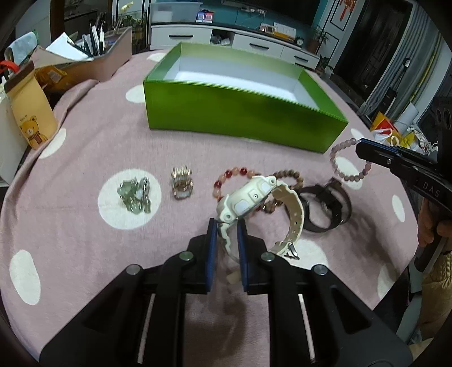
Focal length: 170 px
Question: Between the gold ornament and the white watch at (x=251, y=198), which has the smaller pixel column number, counting from the image's left edge: the white watch at (x=251, y=198) or the gold ornament?
Answer: the gold ornament

Question: From the camera's view, to catch the black watch at (x=325, y=209) before it topples sideways into the gold ornament, put the support on its right or left side?
Answer: left

Question: If the black watch at (x=325, y=209) rolls and bumps the white watch at (x=251, y=198), does the white watch at (x=251, y=198) get pushed left or right as the camera sees it?
Answer: left

Question: A laser rangefinder at the camera fires one pulse that strikes both the gold ornament and the white watch at (x=251, y=198). Does the reflection off the gold ornament come back earlier?
Answer: no

